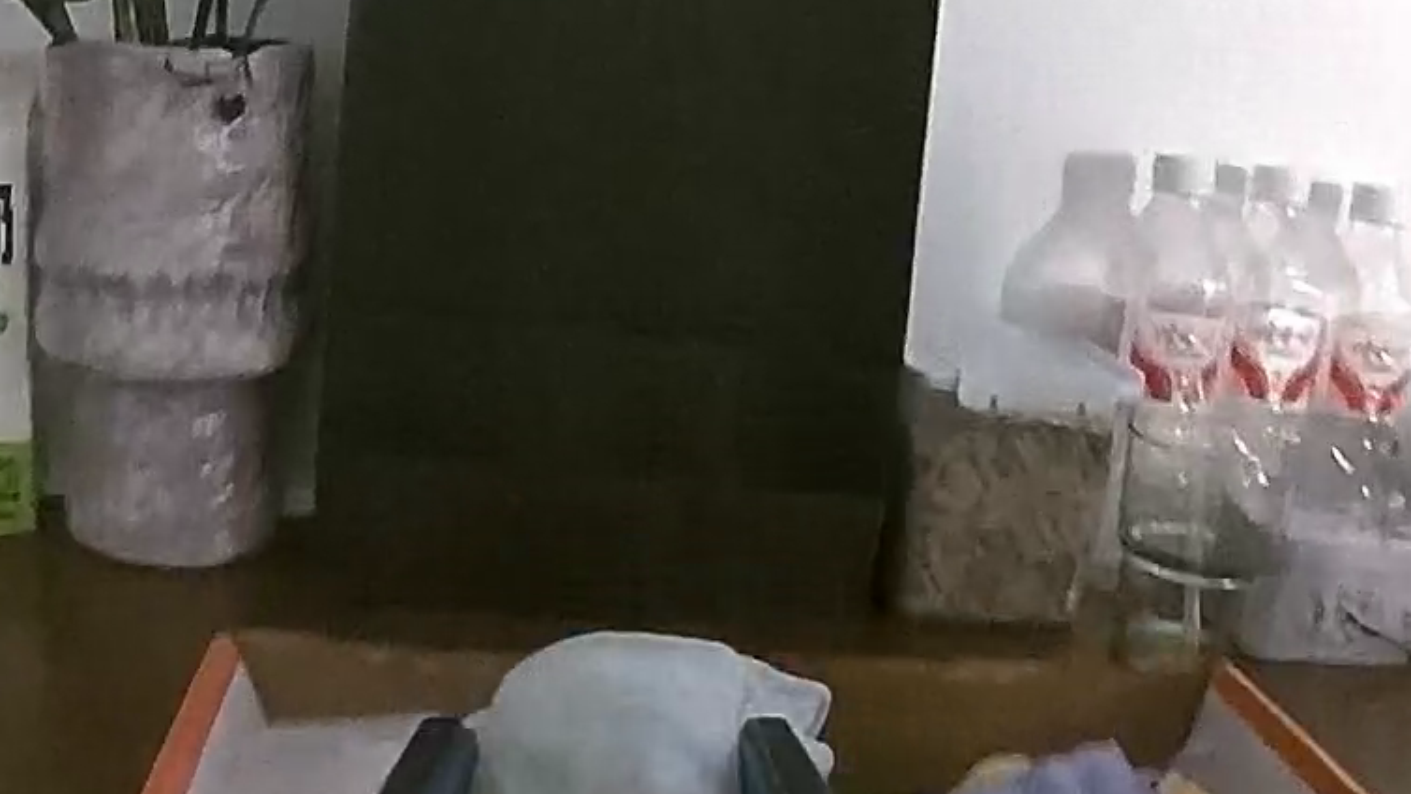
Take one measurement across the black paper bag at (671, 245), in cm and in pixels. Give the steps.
Actual size ≈ 24.8 cm
Endpoints: (338, 218), (911, 265)
Size in pixels = √((911 - 338)² + (265 - 218)²) = 575 px
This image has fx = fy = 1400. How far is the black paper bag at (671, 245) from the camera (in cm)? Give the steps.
Depth = focal length · actual size / size in pixels = 1400 · 24.8 / 575 = 60.4 cm
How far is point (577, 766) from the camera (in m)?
0.14
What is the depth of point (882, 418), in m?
0.61
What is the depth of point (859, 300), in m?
0.60
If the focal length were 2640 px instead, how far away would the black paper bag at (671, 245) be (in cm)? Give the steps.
Depth = focal length · actual size / size in pixels = 2640 · 24.8 / 575 = 113.9 cm
